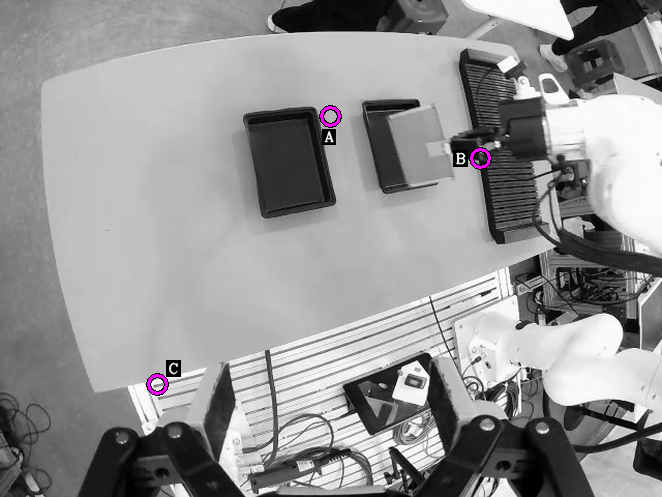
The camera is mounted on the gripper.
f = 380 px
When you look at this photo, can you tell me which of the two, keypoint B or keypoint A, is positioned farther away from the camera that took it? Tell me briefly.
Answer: Keypoint A is more distant.
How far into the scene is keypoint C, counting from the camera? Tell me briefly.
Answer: It's 71.4 centimeters away.
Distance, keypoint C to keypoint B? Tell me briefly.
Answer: Roughly 75.0 centimeters.
